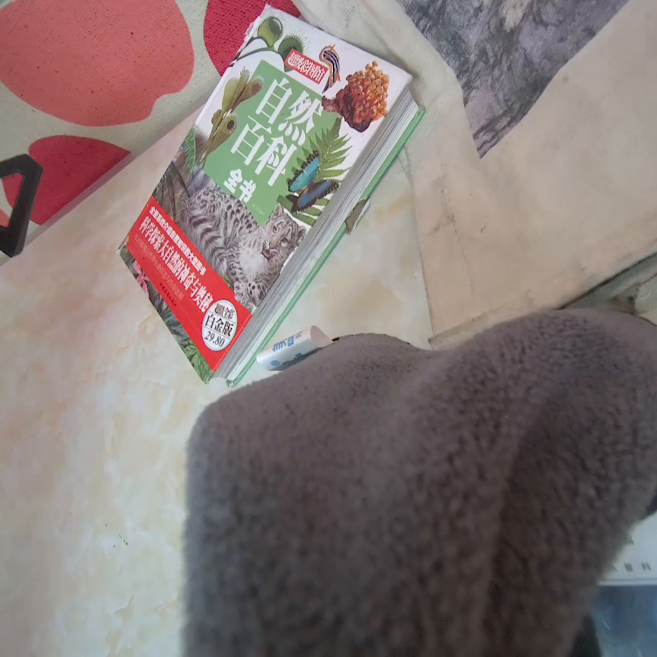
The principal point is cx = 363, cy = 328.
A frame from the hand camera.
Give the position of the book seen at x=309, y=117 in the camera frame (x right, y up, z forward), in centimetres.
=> (-4.5, 14.3, 27.6)
